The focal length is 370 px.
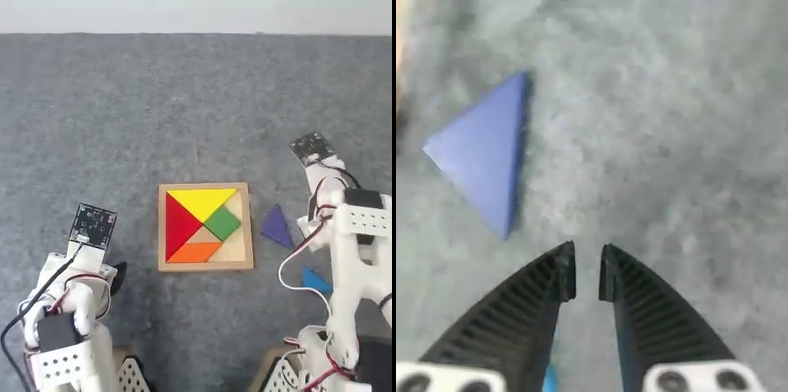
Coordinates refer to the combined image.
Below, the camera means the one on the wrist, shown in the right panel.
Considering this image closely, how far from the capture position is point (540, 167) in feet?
0.48

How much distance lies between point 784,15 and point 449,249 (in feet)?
0.53

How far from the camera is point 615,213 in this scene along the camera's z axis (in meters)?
0.15

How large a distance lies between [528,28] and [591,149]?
0.05m

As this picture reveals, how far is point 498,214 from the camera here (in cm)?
14.2

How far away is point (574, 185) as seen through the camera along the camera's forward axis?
0.15 meters

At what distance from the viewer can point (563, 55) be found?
13.7cm

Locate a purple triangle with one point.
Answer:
(485, 162)

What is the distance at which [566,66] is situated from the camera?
13.8cm

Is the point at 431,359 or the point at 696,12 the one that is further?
the point at 696,12

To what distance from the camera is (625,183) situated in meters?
0.15

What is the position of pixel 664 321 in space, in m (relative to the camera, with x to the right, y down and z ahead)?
(0.018, 0.031, 0.093)

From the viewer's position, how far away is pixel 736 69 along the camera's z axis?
144mm

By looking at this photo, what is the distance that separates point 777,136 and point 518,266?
12.0 cm

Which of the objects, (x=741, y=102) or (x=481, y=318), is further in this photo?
(x=741, y=102)

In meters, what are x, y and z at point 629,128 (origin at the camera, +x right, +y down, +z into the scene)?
(0.015, -0.027, 0.146)

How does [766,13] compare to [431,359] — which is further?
[766,13]

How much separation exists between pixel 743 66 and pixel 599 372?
0.15 m
